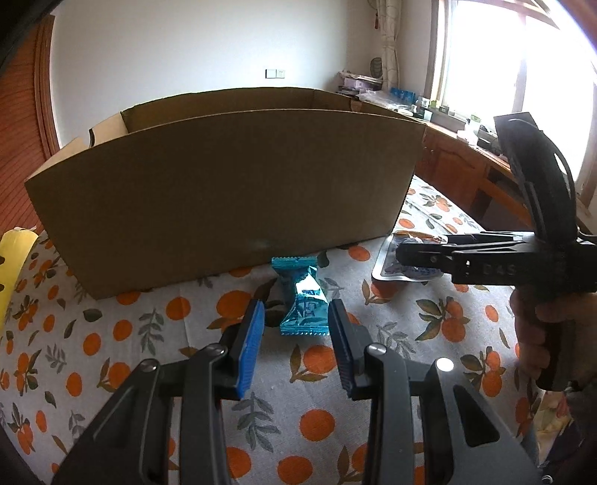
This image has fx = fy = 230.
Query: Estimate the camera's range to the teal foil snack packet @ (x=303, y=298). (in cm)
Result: around 14.9 cm
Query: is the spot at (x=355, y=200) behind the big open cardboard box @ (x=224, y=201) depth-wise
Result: yes
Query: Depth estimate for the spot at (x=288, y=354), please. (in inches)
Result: around 5.3 in
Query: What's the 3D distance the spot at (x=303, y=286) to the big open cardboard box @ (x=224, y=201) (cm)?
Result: around 7.7 cm
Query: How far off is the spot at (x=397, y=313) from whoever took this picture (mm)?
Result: around 162 mm
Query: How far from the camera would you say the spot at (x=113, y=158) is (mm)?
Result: around 84 mm
